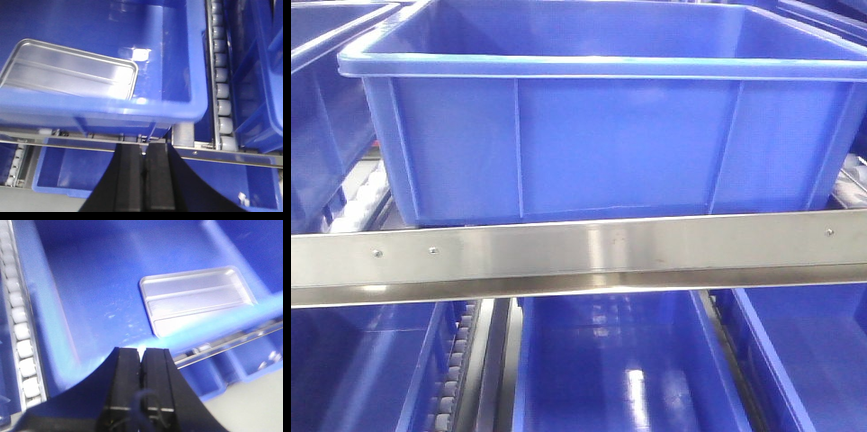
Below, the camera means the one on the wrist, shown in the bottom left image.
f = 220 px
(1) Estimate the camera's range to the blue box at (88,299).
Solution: 16.7 inches or so.
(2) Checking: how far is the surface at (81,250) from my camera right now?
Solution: Looks like 18.3 inches.
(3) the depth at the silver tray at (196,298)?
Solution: 18.2 inches from the camera.
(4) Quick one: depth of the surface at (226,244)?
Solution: Looks like 22.2 inches.
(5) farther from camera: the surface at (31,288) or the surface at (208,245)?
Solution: The surface at (208,245) is the more distant one.
